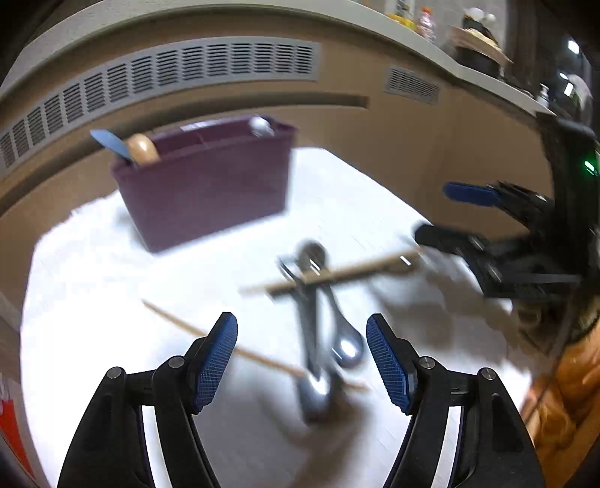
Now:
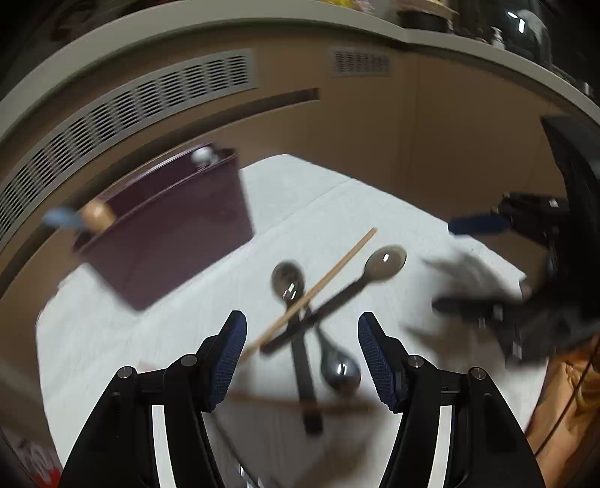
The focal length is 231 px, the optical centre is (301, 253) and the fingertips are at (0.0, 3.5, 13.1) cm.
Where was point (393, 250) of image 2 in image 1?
[410, 255]
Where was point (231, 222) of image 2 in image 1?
[268, 193]
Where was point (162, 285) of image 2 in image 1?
[184, 233]
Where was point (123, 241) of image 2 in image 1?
[160, 181]
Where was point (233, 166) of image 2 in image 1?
[287, 142]
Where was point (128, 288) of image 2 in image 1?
[148, 228]
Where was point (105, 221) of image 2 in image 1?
[147, 156]
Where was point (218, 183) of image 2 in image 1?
[268, 153]
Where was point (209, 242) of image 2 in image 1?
[243, 203]
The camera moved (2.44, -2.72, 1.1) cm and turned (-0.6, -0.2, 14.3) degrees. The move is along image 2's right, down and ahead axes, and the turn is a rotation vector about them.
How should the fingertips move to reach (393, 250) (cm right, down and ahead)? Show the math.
In image 1: (410, 255)
Lens distortion: too large to triangulate
Depth by eye ≈ 21.9 cm
Right of the camera ≈ 9.3 cm
Down from the camera ≈ -0.3 cm
Offset = (right, down, depth) - fingertips = (9.3, -0.3, 21.9) - (0.0, 3.5, 13.1) = (9.3, -3.8, 8.8) cm
Between the fingers? no
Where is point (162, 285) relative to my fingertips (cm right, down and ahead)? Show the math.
In image 1: (184, 233)
Lens distortion: too large to triangulate
Depth by eye ≈ 21.3 cm
Right of the camera ≈ -14.7 cm
Down from the camera ≈ 3.3 cm
Offset = (right, down, depth) - fingertips = (-14.7, 3.3, 21.3) - (0.0, 3.5, 13.1) = (-14.7, -0.2, 8.2) cm
Between the fingers? no
